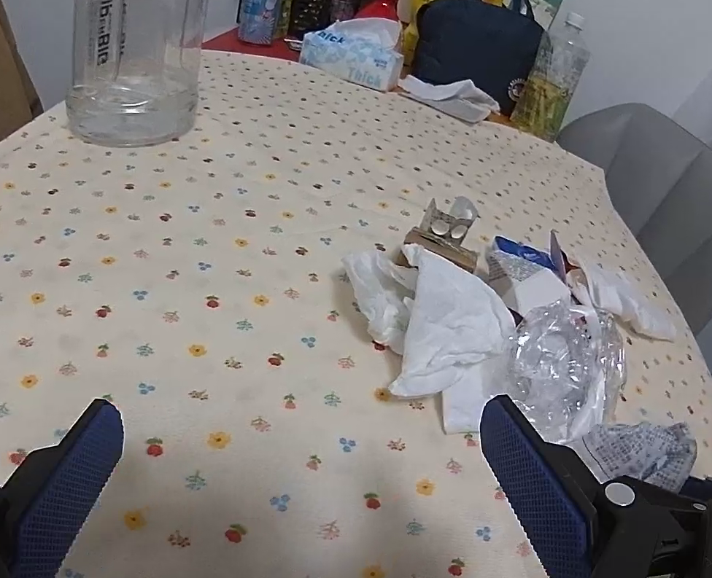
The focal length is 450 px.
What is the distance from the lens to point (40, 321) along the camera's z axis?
0.574ft

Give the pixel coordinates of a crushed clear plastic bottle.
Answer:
(565, 367)

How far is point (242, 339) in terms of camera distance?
0.690 ft

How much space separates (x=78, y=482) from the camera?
77mm

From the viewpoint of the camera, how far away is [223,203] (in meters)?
0.287

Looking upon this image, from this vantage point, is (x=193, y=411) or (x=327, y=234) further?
(x=327, y=234)

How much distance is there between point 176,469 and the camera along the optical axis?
0.151m

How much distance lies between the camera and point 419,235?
269mm

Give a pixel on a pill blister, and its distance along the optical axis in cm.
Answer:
(449, 237), 28.9 cm

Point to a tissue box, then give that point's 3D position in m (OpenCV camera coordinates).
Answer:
[354, 53], at (0.005, -0.324, 0.560)

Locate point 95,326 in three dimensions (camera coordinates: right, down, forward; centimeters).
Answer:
(-12.1, 1.9, 18.5)

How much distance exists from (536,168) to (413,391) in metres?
0.450

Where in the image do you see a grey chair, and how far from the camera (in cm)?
[664,195], 70.1 cm

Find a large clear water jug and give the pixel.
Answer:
(135,28)

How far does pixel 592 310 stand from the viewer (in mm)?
222

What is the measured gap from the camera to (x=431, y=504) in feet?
0.567

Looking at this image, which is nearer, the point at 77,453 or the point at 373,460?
the point at 77,453

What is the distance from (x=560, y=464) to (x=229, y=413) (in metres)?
0.136

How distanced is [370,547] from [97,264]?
19.5 cm

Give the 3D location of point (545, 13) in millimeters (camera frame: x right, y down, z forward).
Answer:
(456, -618, 823)

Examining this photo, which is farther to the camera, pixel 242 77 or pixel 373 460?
pixel 242 77

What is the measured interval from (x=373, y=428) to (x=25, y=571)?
15.8 centimetres

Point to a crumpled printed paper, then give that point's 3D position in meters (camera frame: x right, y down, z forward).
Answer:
[638,448], at (0.126, 0.069, 0.160)
